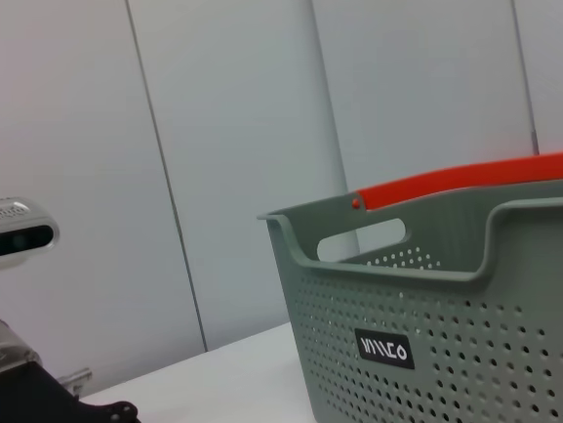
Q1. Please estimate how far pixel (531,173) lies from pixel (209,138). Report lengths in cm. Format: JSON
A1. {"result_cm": 47.1}

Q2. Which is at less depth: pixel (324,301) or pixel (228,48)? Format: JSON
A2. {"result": "pixel (324,301)"}

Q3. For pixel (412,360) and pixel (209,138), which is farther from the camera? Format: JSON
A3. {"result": "pixel (209,138)"}

